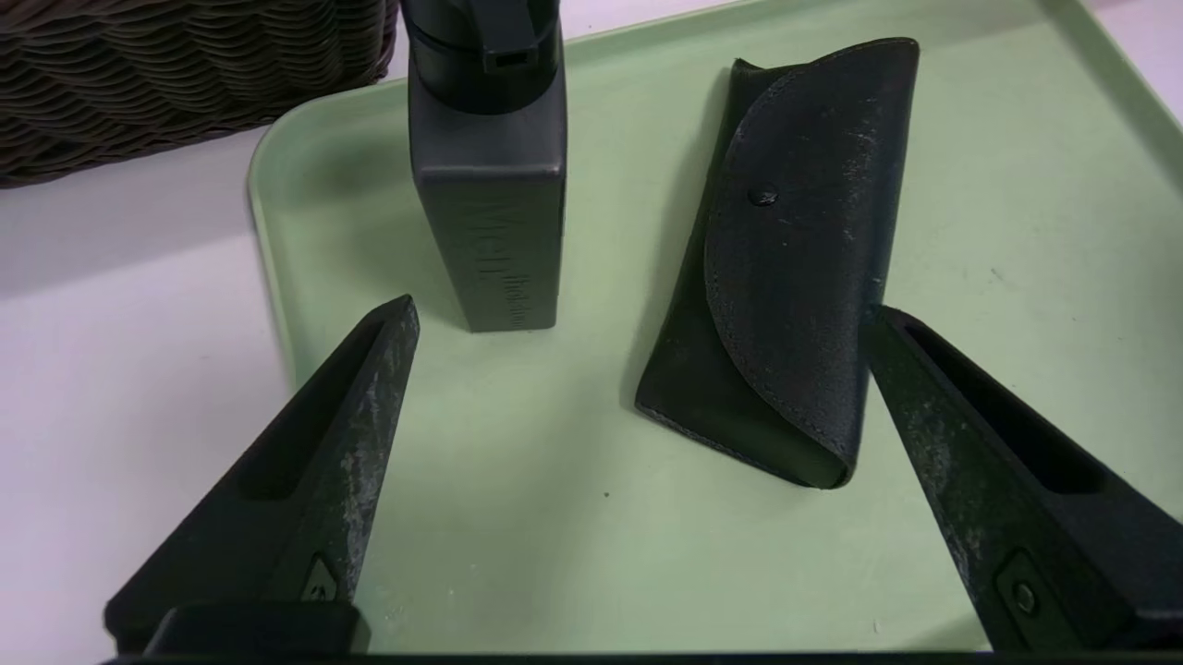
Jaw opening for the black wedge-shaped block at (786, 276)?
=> 0.066 m.
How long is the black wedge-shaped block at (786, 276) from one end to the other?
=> 0.152 m.
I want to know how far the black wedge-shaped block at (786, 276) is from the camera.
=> 0.194 m.
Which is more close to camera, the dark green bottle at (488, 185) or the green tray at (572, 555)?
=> The dark green bottle.
